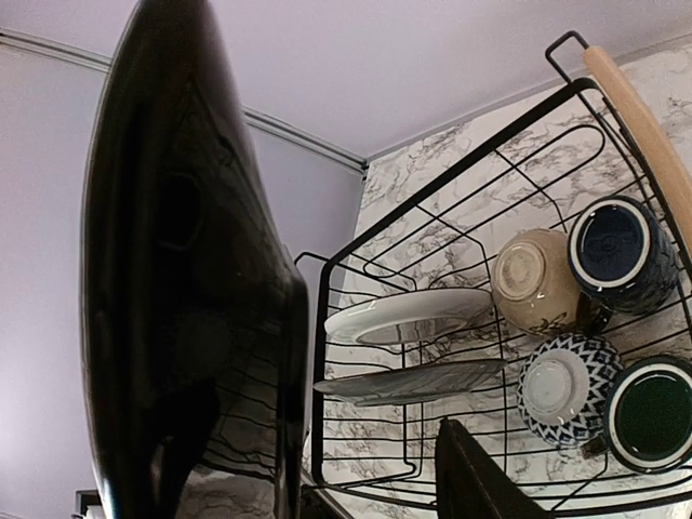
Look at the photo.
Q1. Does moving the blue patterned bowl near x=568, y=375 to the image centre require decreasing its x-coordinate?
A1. yes

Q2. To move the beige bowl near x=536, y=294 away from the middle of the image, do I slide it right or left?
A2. right

